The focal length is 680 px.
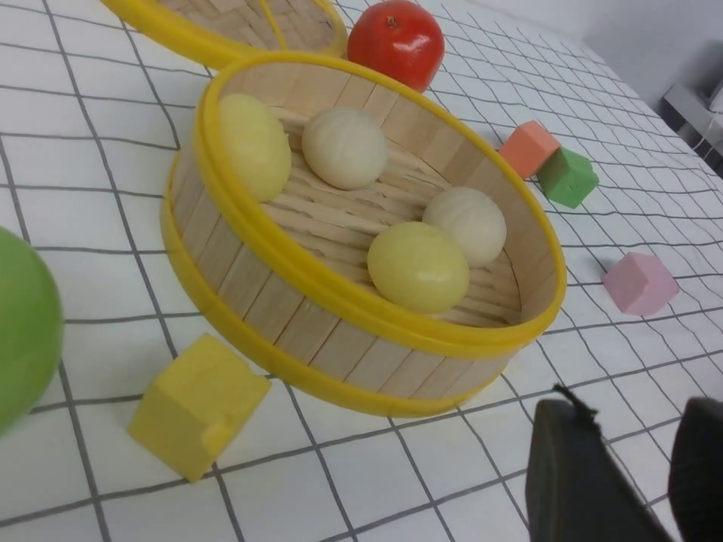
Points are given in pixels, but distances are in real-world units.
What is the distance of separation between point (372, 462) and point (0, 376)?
168 mm

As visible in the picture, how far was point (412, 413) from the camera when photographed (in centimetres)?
33.8

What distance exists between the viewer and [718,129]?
1.123 metres

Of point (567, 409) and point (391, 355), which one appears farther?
point (391, 355)

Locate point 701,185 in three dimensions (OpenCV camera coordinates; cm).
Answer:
(41.6, -10.5, 83.5)

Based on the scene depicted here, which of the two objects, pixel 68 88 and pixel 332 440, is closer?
pixel 332 440

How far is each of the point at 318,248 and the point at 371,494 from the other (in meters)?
0.126

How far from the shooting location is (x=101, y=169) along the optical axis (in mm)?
349

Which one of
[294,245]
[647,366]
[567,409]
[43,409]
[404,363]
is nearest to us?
[567,409]

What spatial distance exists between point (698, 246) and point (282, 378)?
54.2cm

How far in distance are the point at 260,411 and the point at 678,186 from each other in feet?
2.158

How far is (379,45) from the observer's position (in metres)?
0.504

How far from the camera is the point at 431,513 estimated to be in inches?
12.15

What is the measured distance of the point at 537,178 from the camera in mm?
612

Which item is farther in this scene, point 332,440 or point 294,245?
point 332,440

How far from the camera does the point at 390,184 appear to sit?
0.432m

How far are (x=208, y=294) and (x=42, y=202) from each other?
8.9cm

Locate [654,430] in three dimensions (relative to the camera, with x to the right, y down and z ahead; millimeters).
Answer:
(189, 103, 438)

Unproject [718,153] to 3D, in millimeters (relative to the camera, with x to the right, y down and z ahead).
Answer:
(587, -193, 1123)

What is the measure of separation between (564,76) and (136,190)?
2.139ft

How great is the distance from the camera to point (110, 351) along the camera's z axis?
282 millimetres

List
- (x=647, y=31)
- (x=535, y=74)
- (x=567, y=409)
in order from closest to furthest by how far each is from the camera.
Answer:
(x=567, y=409), (x=535, y=74), (x=647, y=31)

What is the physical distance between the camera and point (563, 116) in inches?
29.64
